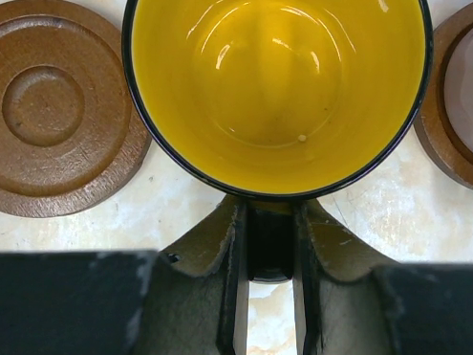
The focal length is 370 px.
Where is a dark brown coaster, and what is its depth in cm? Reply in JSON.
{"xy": [53, 137], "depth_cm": 18.8}
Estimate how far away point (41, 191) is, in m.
0.184
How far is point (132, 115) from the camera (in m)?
0.187
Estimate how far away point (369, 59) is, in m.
0.128
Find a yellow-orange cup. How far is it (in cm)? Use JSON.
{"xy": [277, 25], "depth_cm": 14.3}
